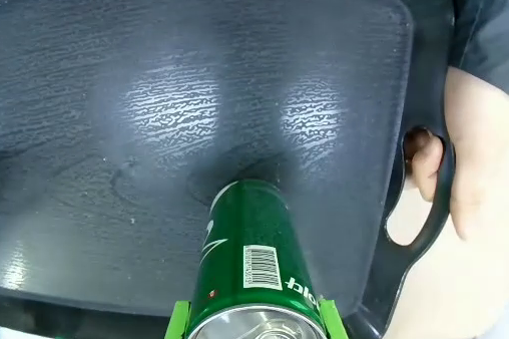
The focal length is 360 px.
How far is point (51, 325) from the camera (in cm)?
28.5
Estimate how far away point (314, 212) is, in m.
0.27
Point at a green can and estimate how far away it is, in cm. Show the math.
Position in the image: (248, 257)
Edge pixels: (195, 292), (312, 292)
Apparent span = 312 - 195 = 117 px
True span ≈ 3.9 cm
Depth = focal length × true span / apparent span = 360 × 3.9 / 117 = 12.0 cm
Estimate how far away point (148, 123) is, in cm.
23.7
